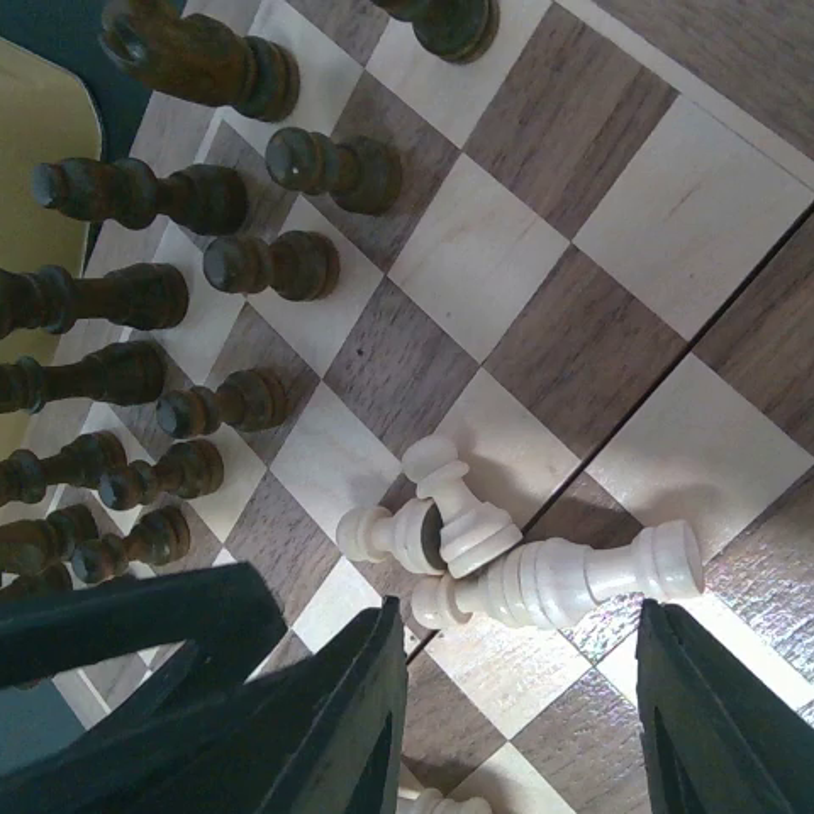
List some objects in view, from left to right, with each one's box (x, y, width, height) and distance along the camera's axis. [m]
1. brown wooden chess piece: [31, 158, 218, 78], 0.149 m
2. brown wooden chess piece: [98, 439, 126, 71], 0.169 m
3. brown wooden chess piece: [100, 0, 200, 122], 0.124 m
4. brown wooden chess piece: [156, 370, 131, 69], 0.155 m
5. brown wooden chess piece: [204, 231, 135, 71], 0.140 m
6. brown wooden chess piece: [266, 127, 136, 88], 0.130 m
7. white chess piece: [336, 499, 110, 76], 0.142 m
8. white chess piece: [402, 436, 120, 142], 0.128 m
9. white chess piece: [412, 521, 292, 108], 0.121 m

